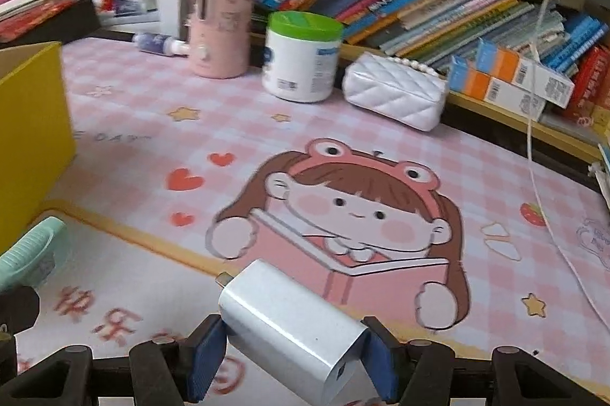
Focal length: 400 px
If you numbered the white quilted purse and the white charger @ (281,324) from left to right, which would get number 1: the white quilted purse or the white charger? The white charger
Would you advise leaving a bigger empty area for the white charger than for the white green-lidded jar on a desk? No
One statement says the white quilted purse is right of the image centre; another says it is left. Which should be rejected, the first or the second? The second
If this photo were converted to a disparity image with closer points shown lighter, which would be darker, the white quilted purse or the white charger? The white quilted purse
